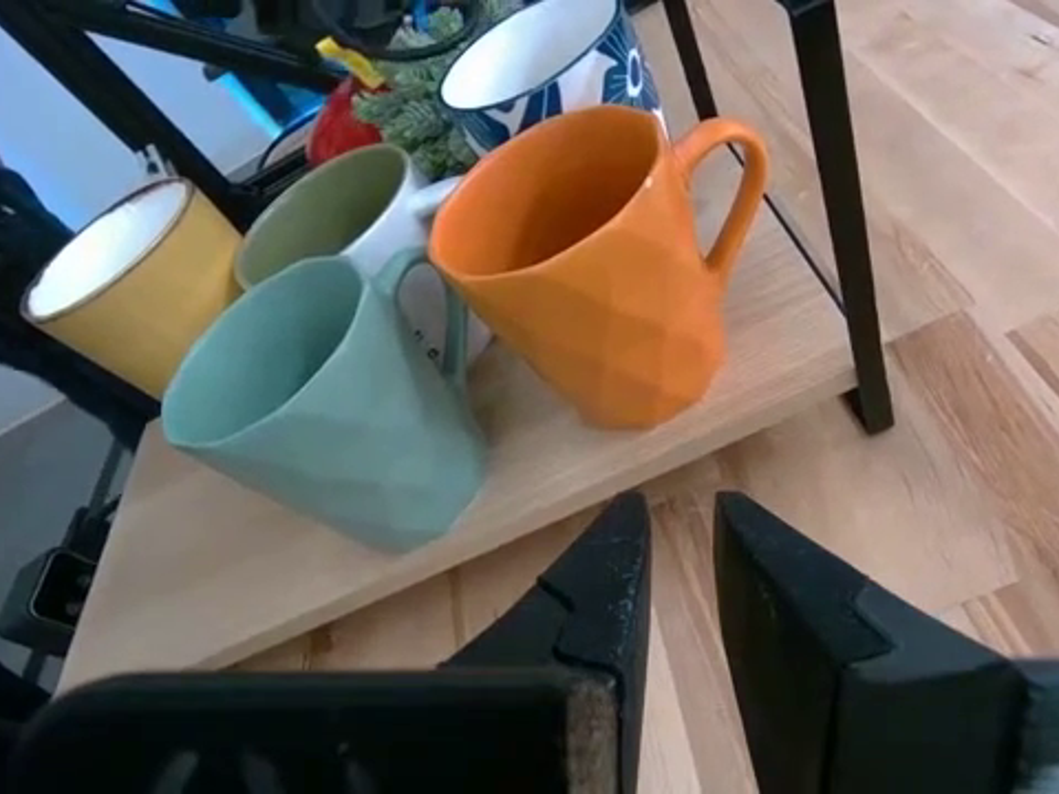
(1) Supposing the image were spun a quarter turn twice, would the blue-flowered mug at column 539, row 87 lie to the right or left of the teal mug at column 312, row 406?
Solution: left
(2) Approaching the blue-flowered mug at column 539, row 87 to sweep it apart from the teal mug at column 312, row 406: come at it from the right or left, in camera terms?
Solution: left
